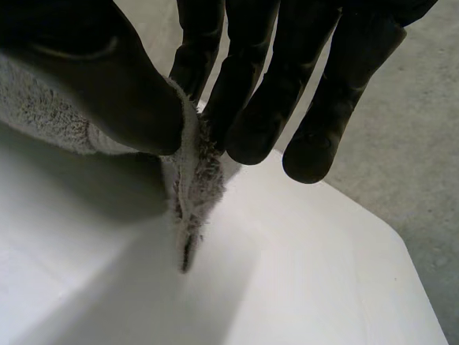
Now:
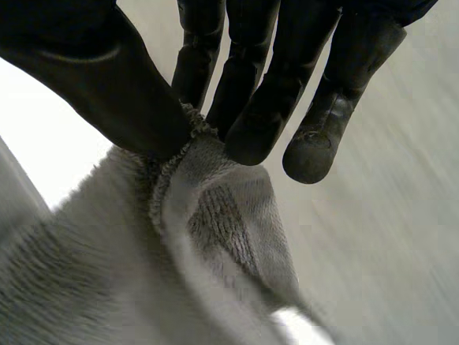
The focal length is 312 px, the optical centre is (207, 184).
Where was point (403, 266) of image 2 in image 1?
[419, 127]
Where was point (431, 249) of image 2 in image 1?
[439, 100]
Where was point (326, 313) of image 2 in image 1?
[368, 200]
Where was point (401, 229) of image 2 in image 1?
[404, 94]
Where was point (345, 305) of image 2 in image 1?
[383, 186]
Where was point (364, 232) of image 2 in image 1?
[372, 113]
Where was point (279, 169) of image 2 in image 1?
hidden
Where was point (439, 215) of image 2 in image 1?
[433, 66]
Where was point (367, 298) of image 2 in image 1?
[398, 170]
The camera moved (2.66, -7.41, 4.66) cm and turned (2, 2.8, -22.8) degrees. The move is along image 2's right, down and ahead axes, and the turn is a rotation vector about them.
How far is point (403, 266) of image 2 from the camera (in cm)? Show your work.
Same point in image 1: (419, 127)
Lens distortion: small
Without the rotation = (419, 127) rotated by (-2, -2.8, 22.8) degrees = (401, 220)
Shift in y = 220 - 266 = -46 px
Pixels from centre = 220 - 184 = 36 px
Depth = (focal length × move down - pixels from centre × move ahead) / shift = (312 × (-7.41) - 36 × 4.66) / (-46) = (-2311.92 - 167.76) / (-46) = -2479.68 / (-46) = 53.9 cm
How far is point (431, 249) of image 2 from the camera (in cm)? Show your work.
Same point in image 1: (439, 100)
Lens distortion: small
Without the rotation = (439, 100) rotated by (-2, -2.8, 22.8) degrees = (427, 203)
Shift in y = 203 - 249 = -46 px
Pixels from centre = 203 - 184 = 19 px
Depth = (focal length × move down - pixels from centre × move ahead) / shift = (312 × (-7.41) - 19 × 4.66) / (-46) = (-2311.92 - 88.54) / (-46) = -2400.46 / (-46) = 52.2 cm
